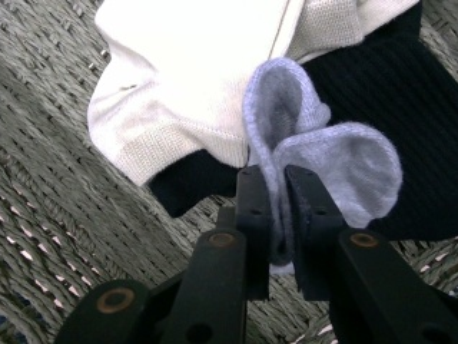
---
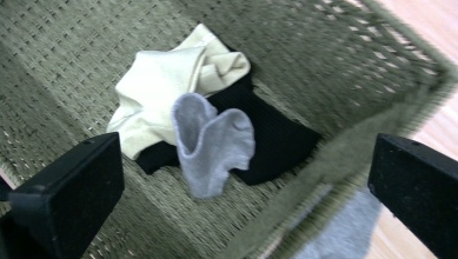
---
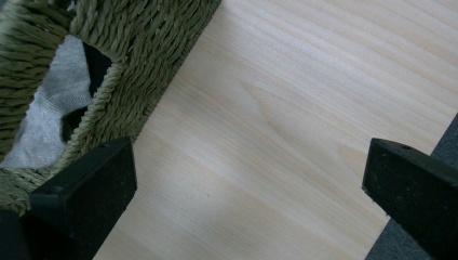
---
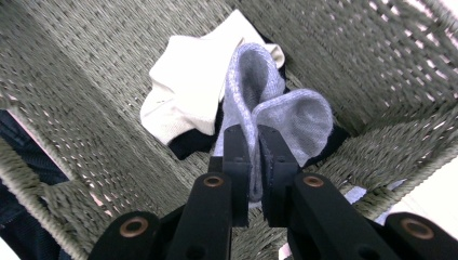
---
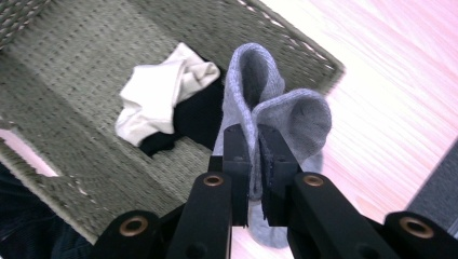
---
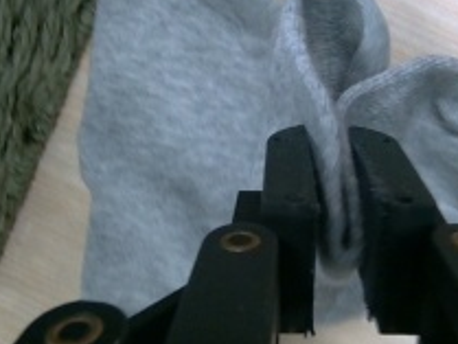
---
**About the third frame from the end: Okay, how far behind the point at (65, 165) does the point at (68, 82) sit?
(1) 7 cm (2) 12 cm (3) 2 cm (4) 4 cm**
1

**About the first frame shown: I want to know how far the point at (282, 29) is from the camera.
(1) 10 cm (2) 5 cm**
1

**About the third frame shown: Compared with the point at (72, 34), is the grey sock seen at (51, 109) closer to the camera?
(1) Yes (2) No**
2

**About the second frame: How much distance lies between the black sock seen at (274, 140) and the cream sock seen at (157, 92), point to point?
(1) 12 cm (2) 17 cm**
1

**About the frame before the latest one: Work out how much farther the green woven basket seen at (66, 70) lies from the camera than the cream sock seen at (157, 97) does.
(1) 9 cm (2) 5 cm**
2

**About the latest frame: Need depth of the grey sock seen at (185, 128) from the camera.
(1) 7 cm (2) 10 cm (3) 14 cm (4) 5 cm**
3

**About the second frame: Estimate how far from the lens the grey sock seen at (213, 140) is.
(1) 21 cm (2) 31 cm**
1

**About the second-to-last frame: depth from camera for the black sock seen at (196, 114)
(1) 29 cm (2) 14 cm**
1

